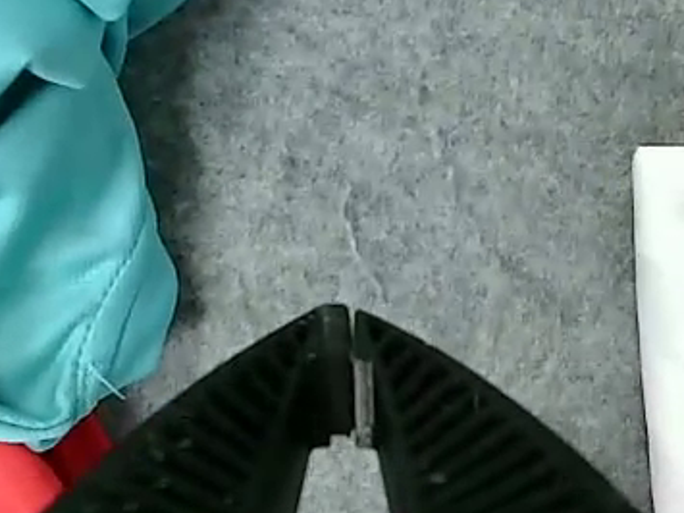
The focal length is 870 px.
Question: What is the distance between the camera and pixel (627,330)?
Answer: Its depth is about 26.6 cm.

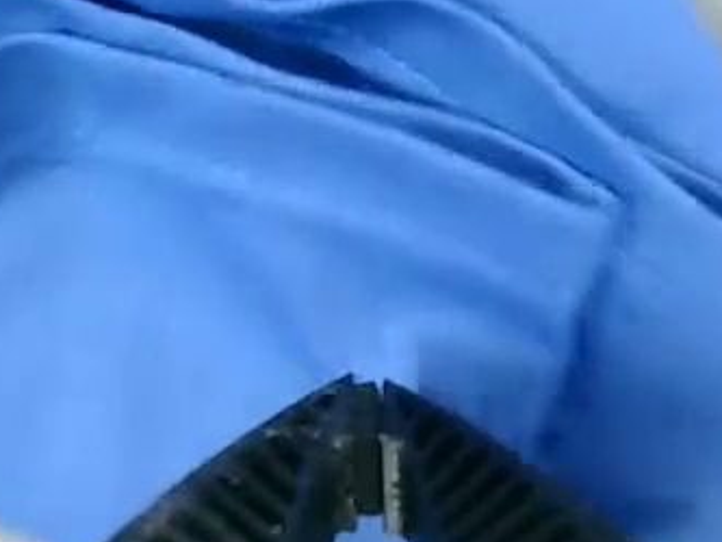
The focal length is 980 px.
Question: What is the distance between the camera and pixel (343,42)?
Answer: Its depth is about 12.9 cm.

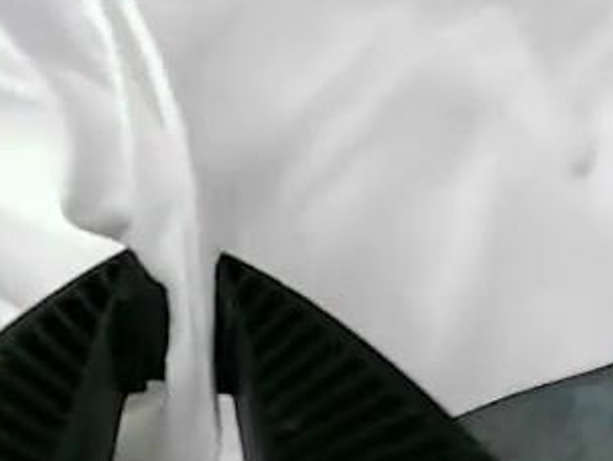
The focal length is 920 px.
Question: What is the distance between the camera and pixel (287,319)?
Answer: Its depth is about 11.6 cm.

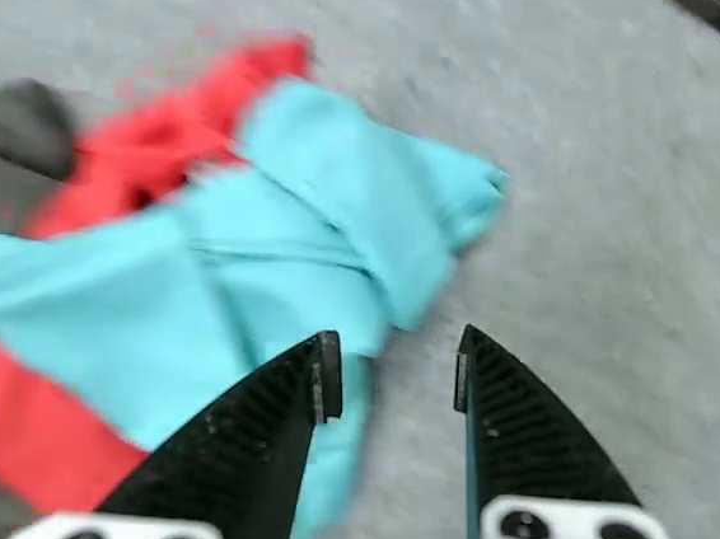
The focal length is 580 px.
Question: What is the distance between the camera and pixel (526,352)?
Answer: Its depth is about 29.2 cm.

